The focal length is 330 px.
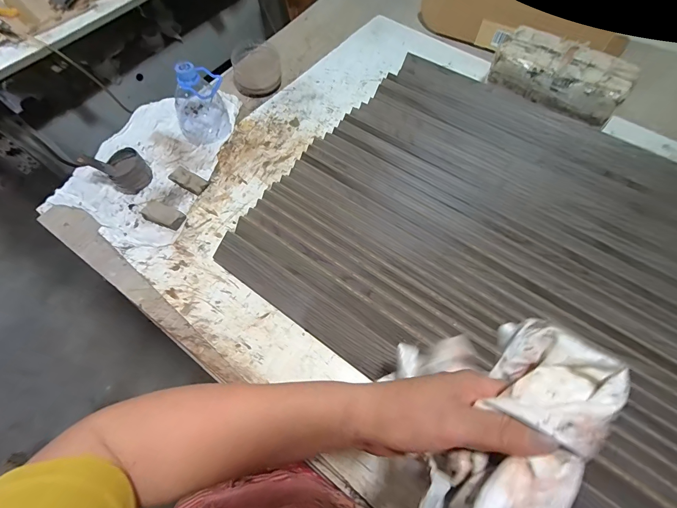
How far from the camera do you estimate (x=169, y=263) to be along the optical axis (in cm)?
54.1

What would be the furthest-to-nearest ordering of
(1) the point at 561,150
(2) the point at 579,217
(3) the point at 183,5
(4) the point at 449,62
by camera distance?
(3) the point at 183,5, (4) the point at 449,62, (1) the point at 561,150, (2) the point at 579,217

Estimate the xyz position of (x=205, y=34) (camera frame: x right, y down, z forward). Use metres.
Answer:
(-0.636, -1.048, 1.556)

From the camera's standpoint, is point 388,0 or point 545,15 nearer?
point 545,15

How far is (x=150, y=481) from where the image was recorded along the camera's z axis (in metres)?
0.221

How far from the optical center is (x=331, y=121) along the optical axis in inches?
26.89

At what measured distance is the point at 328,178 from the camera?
1.834 feet

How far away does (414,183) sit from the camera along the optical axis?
55.4 cm

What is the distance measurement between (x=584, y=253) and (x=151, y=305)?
2.160ft

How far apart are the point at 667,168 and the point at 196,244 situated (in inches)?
31.67

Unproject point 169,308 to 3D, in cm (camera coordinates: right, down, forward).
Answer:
(-26.3, 8.5, 50.7)

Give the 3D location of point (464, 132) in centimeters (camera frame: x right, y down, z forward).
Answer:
(22.9, -22.1, 59.4)

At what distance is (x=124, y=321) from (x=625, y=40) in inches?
77.20

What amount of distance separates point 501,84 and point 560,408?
2.159 ft

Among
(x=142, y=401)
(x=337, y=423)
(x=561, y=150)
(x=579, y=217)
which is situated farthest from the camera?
(x=561, y=150)

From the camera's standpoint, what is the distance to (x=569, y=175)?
535 millimetres

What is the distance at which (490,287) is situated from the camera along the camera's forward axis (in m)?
0.465

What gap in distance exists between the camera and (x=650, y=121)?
0.649m

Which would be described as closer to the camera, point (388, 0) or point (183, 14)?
point (388, 0)

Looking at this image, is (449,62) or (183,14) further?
(183,14)

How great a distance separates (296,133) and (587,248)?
54.3 cm

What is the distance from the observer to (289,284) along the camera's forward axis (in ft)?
1.596

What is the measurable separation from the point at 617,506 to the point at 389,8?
3.745ft
